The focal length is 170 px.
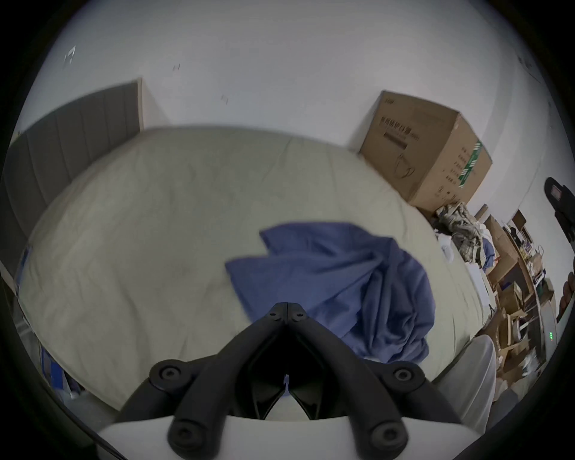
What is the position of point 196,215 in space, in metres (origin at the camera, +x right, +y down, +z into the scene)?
(-0.188, -0.031, 0.315)

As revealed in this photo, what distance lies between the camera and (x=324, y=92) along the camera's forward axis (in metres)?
0.759

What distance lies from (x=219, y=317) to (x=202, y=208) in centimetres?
22.9

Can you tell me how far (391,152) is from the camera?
74.2 cm

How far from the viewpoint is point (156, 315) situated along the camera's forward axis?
0.171m

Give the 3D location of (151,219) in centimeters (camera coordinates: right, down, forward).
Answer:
(-28.5, -2.4, 27.9)

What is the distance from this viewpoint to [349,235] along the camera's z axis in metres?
0.361

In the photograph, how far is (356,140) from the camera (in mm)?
996

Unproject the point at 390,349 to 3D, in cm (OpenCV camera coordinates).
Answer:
(15.0, 17.4, 17.7)

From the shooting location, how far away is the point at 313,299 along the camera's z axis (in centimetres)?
22.7

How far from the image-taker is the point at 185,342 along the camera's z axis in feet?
0.528

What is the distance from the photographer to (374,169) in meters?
0.841

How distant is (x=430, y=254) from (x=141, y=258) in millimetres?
732

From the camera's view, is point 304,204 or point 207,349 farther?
point 304,204

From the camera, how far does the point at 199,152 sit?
1.718 ft

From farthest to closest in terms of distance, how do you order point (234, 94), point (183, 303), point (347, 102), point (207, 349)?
point (347, 102) > point (234, 94) > point (183, 303) > point (207, 349)

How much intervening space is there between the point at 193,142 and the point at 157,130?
0.445 meters

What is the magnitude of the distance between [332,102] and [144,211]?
1067 mm

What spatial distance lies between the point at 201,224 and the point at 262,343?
29.0 centimetres

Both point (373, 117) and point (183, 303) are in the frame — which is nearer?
point (183, 303)

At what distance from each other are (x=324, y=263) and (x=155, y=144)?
2.758ft

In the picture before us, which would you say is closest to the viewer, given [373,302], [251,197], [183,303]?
[183,303]
